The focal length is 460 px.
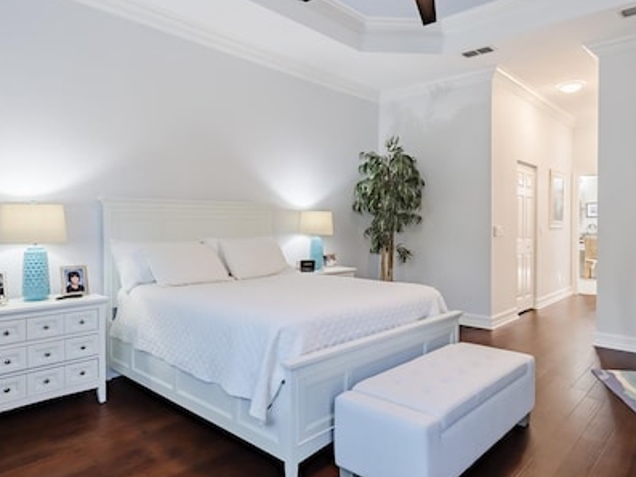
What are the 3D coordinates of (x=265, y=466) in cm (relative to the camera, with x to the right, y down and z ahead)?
(-26, 117, 238)

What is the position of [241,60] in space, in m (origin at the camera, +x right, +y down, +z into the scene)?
(-0.76, -1.80, 4.62)

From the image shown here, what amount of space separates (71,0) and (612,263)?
17.2ft

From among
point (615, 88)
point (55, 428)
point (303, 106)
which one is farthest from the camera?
point (303, 106)

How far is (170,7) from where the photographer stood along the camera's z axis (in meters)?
3.87

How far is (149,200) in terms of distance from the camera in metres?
3.94

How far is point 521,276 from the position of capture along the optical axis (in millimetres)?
6129

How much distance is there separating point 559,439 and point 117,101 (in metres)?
3.98

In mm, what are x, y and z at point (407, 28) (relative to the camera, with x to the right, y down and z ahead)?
(947, -2193, 4669)

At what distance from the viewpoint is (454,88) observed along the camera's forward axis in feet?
18.0

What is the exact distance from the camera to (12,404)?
2.90 meters

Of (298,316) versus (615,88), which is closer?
(298,316)

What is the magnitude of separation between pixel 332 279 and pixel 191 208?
1451mm

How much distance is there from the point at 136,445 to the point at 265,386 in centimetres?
98

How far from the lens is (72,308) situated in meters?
3.11

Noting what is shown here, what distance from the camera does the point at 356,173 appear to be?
6.04 metres

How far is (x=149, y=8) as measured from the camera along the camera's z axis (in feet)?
12.7

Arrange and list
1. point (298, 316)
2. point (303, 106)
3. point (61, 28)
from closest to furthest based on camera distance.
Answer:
point (298, 316), point (61, 28), point (303, 106)

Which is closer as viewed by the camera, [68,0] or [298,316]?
[298,316]

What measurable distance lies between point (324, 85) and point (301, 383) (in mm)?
4173

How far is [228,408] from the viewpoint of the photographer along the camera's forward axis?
2.56 metres

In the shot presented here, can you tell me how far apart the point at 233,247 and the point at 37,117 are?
172 centimetres

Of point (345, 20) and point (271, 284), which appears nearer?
point (271, 284)
